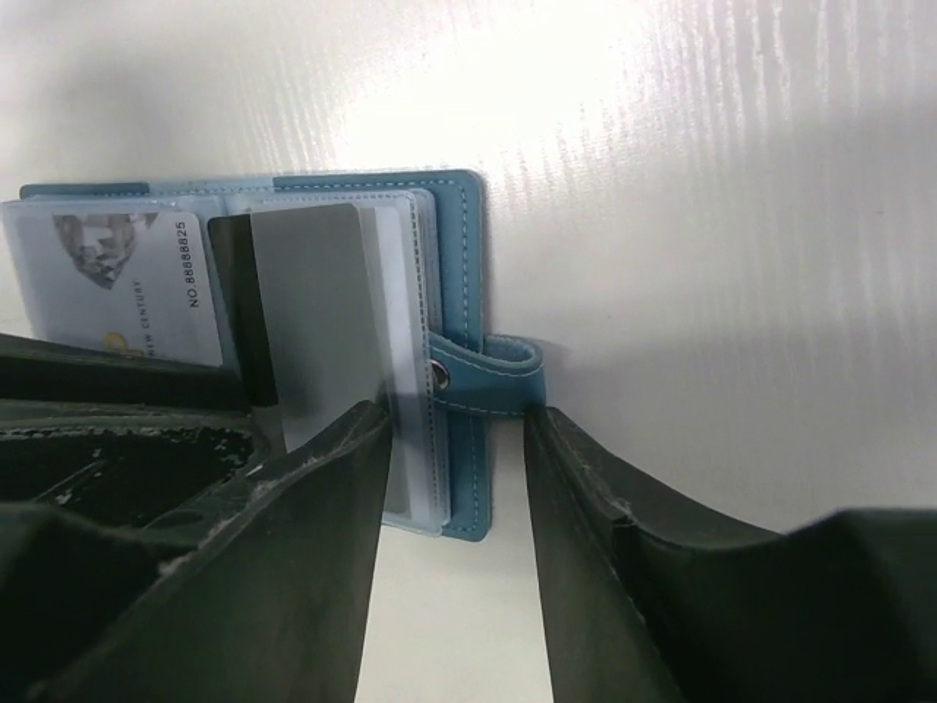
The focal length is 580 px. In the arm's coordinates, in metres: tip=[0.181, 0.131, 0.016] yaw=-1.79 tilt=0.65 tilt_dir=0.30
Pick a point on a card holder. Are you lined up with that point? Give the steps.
Card holder: pixel (483, 380)
Going straight down, the gripper lands at: (455, 418)
Error right in the image ≈ 0.009 m
Error up in the image ≈ 0.012 m
Image right, in the arm's axes = (cos(yaw), sin(yaw)) = (cos(-1.79), sin(-1.79)) = (-0.217, -0.976)
Image up, in the arm's axes = (-sin(yaw), cos(yaw)) = (0.976, -0.217)
Move = error right × image right + error up × image up = 0.009 × (-0.217, -0.976) + 0.012 × (0.976, -0.217) = (0.010, -0.011) m
New position = tip + move = (0.181, 0.131) + (0.010, -0.011) = (0.191, 0.120) m
Length of the move = √(0.010² + (-0.011)²) = 0.015 m
Lined up (within 0.02 m)? 0.015 < 0.02, so yes
